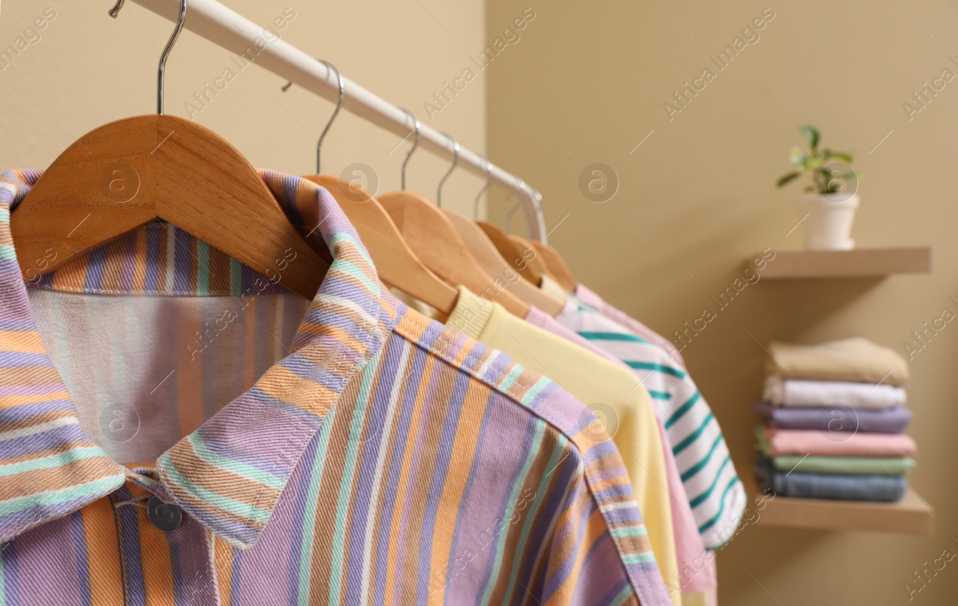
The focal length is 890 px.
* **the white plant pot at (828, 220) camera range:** 54.4 inches
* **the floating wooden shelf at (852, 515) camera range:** 51.6 inches
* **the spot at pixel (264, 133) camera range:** 36.2 inches
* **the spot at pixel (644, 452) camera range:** 23.3 inches
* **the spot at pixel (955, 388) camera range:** 57.9 inches
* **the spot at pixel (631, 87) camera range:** 63.0 inches
